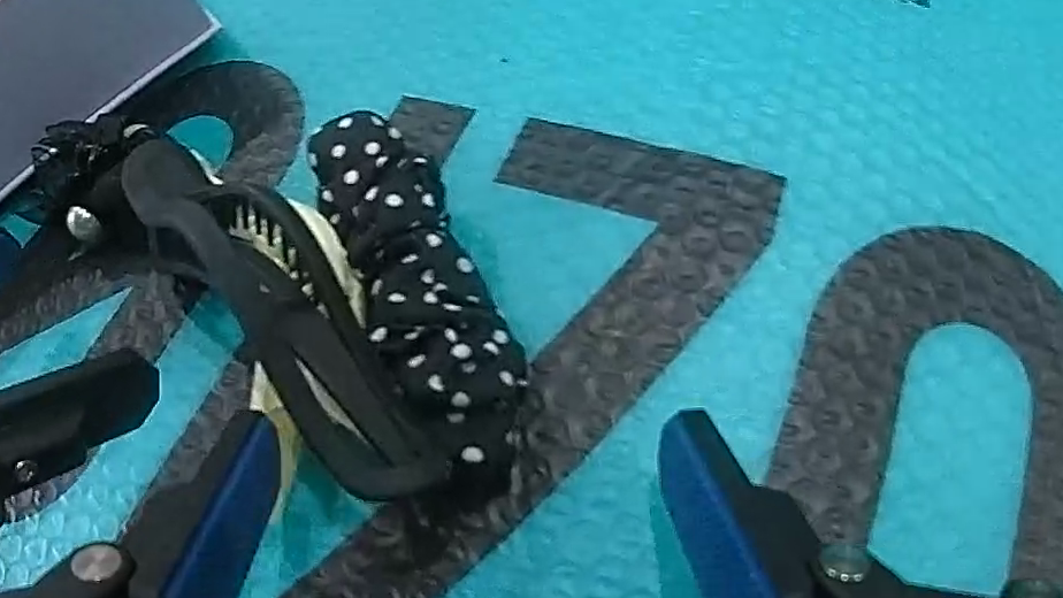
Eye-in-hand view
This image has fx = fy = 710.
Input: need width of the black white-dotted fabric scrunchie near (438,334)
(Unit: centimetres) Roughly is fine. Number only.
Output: 2
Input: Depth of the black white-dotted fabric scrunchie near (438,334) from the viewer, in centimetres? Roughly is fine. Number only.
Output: 13
